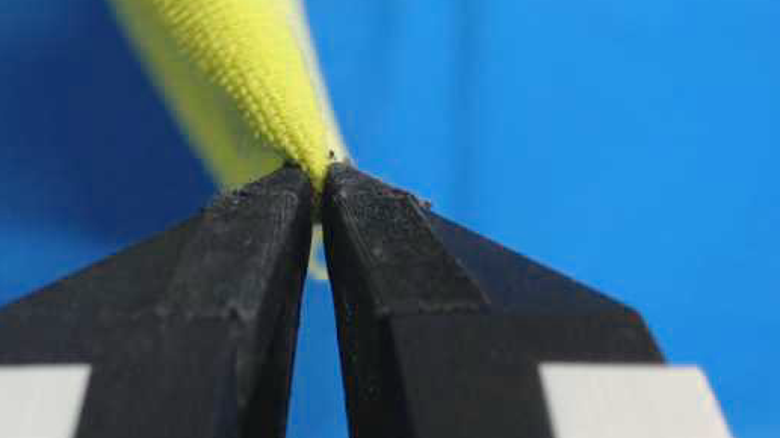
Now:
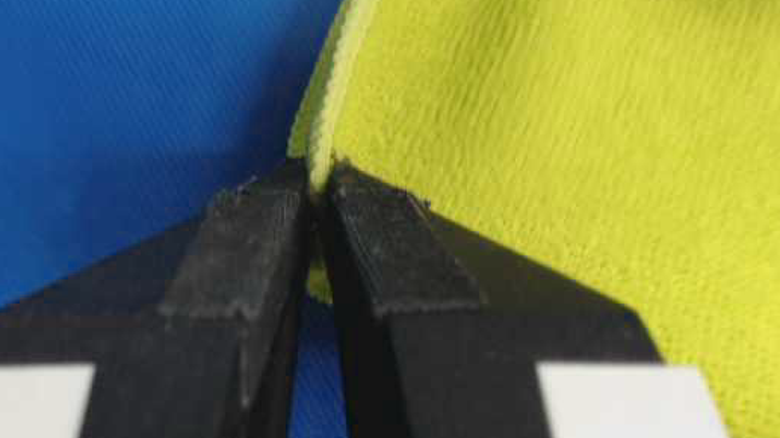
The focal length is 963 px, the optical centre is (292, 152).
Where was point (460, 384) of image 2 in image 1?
on the gripper
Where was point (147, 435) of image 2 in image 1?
on the gripper
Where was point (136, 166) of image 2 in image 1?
out of view
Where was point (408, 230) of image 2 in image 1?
on the gripper
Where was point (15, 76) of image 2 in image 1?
out of view
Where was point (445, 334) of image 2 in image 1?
on the gripper
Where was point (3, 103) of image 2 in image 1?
out of view
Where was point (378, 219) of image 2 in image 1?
on the gripper
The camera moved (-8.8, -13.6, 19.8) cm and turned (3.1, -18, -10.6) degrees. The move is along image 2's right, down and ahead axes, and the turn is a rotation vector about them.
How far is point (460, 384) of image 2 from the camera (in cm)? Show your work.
Same point in image 1: it moves with the camera, so can't triangulate
Depth by eye: about 7.2 cm
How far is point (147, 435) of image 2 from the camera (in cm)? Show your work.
Same point in image 1: it moves with the camera, so can't triangulate
Depth by eye: about 6.6 cm
